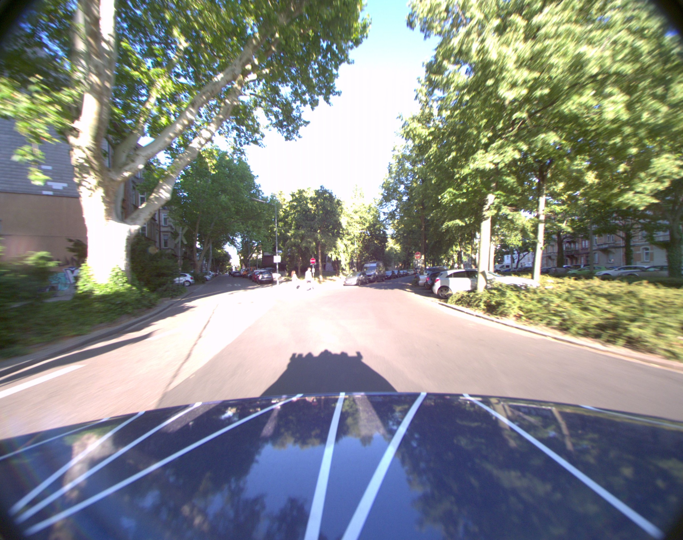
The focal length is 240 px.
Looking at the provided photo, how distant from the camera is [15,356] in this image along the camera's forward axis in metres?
4.50

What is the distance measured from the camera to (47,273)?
5004mm

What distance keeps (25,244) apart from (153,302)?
69.5 feet

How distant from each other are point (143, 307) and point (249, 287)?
14.7 m

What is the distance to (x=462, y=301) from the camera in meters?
9.71

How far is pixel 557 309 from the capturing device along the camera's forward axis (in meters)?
6.11

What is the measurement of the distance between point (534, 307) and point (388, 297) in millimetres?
7097

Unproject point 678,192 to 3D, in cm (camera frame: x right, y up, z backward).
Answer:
(2681, 643, -1919)

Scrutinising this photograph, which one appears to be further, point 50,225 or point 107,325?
point 50,225

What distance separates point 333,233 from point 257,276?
11.2 metres

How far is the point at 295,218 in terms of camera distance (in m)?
28.6

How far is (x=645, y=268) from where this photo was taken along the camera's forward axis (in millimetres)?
20860

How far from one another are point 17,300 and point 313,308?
7.62 meters

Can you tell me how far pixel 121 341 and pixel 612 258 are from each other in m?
68.1

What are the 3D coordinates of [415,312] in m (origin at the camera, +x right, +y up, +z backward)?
(2.62, -1.43, -8.61)

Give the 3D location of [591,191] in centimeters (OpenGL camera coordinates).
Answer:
(856, 279, -824)

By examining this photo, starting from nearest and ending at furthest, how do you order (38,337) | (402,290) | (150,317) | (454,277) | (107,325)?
(38,337)
(107,325)
(150,317)
(454,277)
(402,290)

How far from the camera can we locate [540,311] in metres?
6.25

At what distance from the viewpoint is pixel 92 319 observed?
274 inches

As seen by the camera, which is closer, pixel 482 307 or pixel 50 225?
pixel 482 307

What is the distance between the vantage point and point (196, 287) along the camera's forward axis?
2550 cm

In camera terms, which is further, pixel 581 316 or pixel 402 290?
pixel 402 290

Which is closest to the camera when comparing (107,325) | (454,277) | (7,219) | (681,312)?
(681,312)
